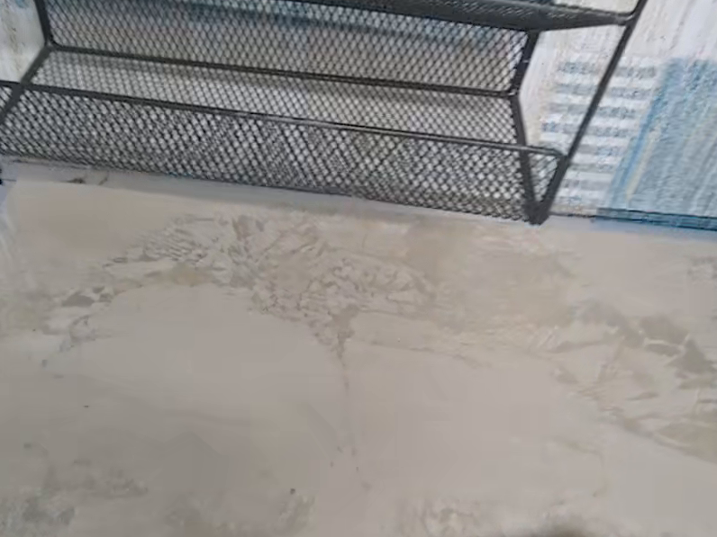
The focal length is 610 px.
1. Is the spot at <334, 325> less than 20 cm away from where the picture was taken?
no
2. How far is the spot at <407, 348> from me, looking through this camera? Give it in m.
0.373 m
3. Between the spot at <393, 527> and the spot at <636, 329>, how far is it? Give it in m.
0.213 m
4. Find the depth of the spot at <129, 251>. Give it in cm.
40.1 cm
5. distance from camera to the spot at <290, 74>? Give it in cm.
41.7 cm
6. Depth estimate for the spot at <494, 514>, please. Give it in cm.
30.4 cm
